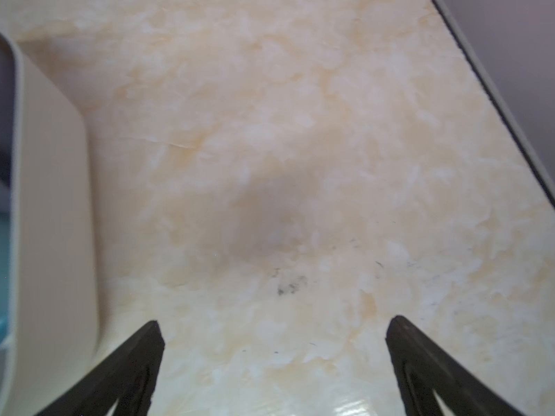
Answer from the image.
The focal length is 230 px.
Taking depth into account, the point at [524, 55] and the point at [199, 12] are 14.8 in apart.
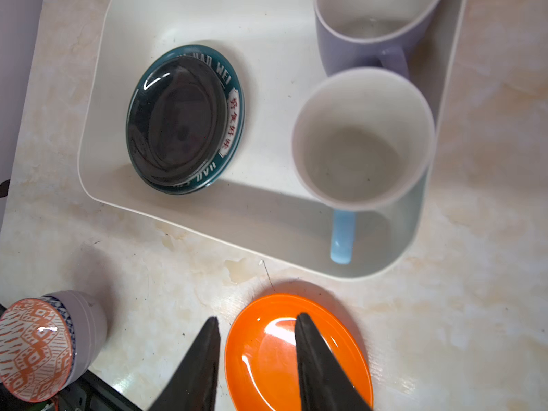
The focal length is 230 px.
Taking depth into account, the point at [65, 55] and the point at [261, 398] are 24.4 in apart.
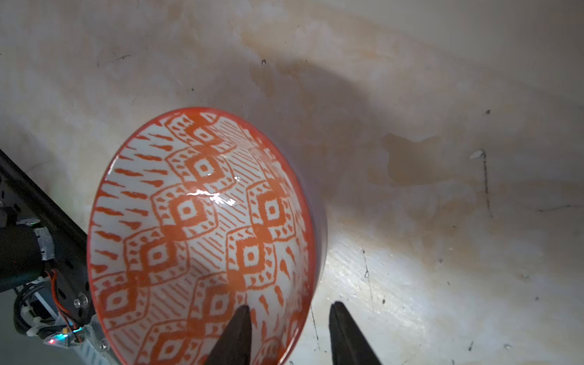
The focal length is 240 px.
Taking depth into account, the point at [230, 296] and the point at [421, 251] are 4.8 in apart.
